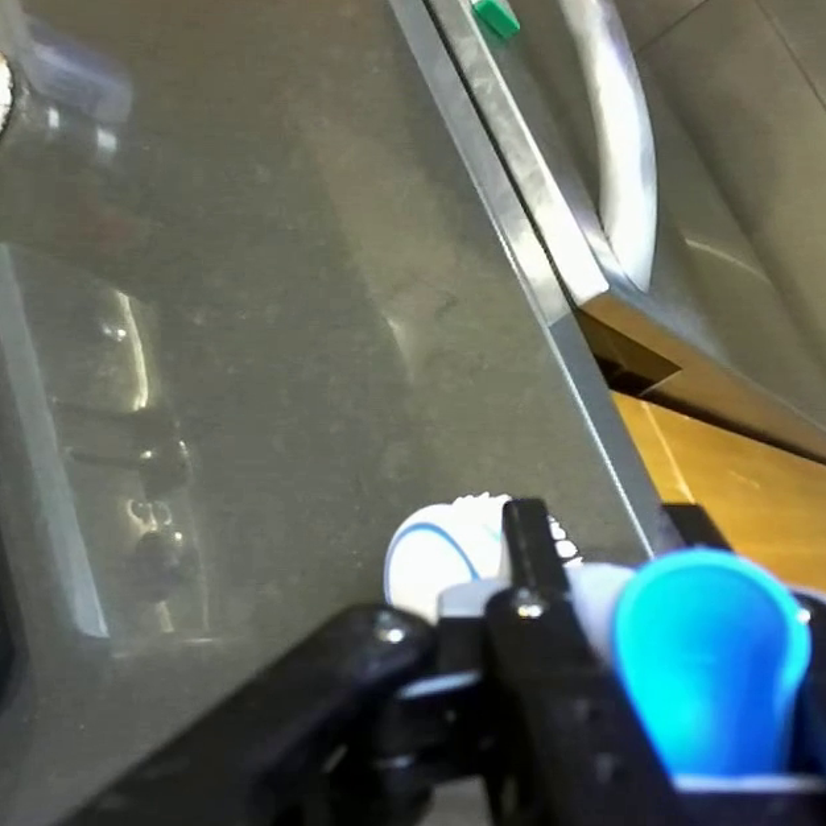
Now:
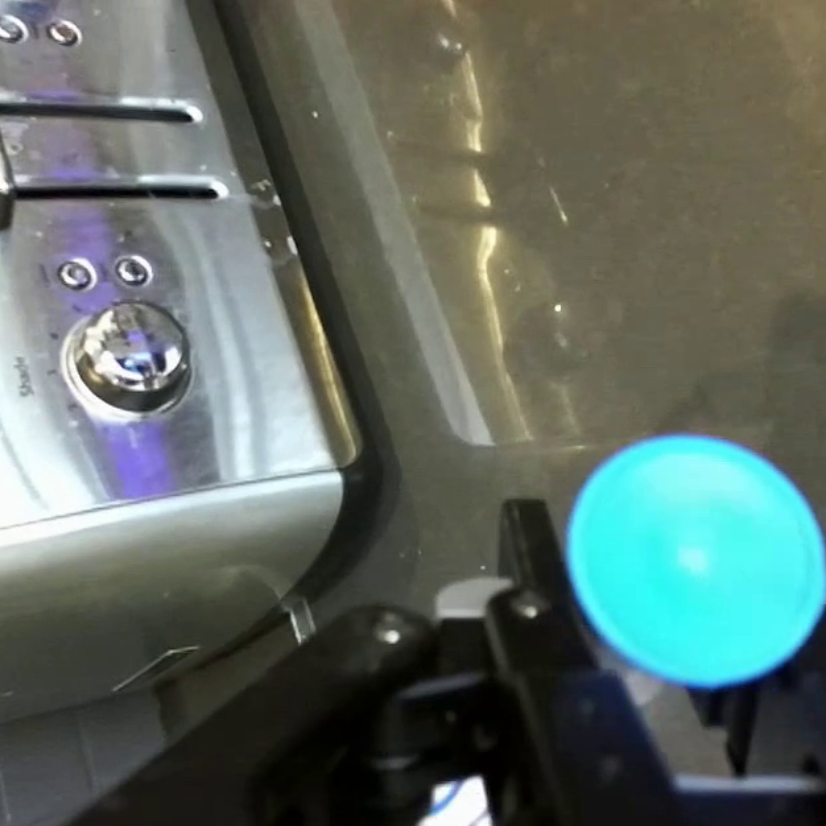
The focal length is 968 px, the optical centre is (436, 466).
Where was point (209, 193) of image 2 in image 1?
out of view
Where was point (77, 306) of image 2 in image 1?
out of view
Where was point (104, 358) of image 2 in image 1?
out of view
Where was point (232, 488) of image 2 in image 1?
out of view
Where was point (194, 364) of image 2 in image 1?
out of view
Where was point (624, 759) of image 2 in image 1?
on the gripper
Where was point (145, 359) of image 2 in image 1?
out of view
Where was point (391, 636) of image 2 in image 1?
on the gripper
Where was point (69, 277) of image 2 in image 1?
out of view
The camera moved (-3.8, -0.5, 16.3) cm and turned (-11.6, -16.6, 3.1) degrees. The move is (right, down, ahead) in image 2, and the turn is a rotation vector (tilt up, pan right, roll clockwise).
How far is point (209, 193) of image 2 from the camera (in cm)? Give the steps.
Match in image 1: out of view, so can't triangulate
Depth: about 36.0 cm
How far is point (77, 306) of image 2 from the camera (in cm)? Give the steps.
Match in image 1: out of view, so can't triangulate
Depth: about 31.1 cm
